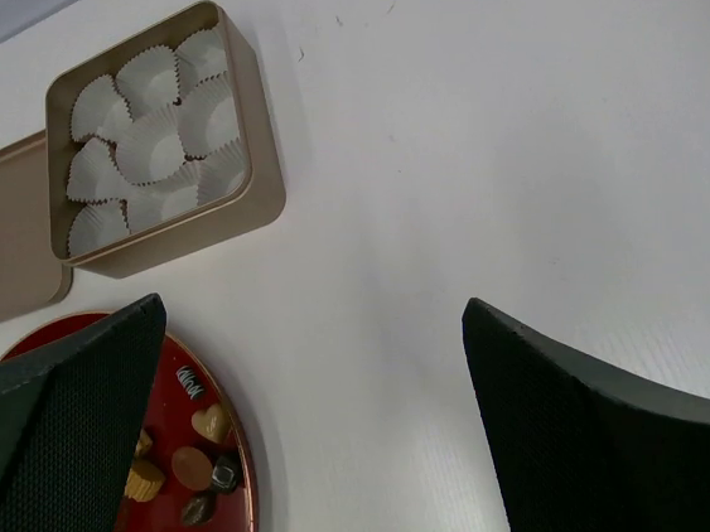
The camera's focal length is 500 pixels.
(1) In a selfie-style mirrored version of this photo, is the plate seen at 149,530 on the right side?
Solution: Yes.
(2) Suppose you trimmed away the left half of the picture. Would most of the plate seen at 149,530 remain?
Solution: No.
